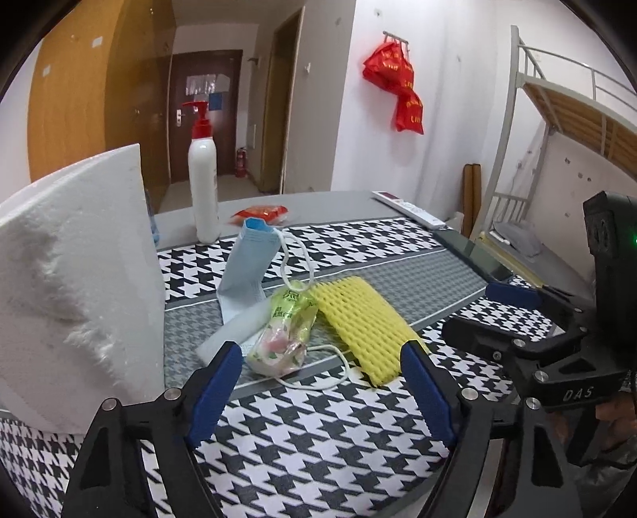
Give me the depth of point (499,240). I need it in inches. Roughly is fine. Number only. 47
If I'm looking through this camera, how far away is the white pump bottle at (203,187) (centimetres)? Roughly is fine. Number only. 27
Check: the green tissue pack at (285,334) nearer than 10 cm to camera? no
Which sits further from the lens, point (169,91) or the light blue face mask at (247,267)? point (169,91)
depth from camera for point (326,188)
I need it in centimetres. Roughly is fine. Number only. 145
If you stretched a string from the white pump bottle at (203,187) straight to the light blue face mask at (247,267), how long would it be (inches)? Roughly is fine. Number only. 6
